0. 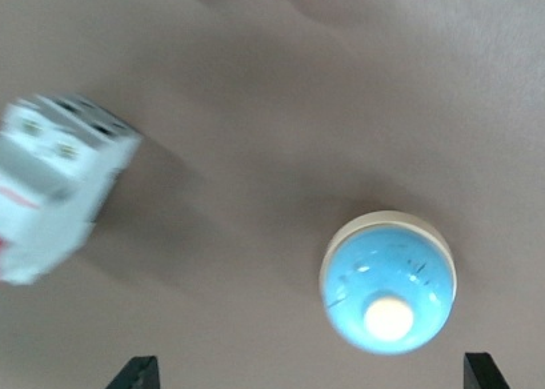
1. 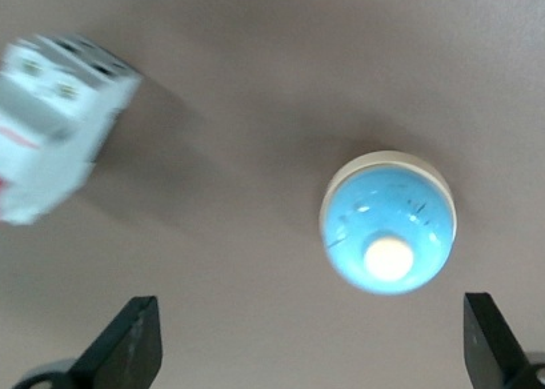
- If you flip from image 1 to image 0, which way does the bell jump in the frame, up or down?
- Down.
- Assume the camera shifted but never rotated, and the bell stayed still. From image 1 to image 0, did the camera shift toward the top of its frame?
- Yes.
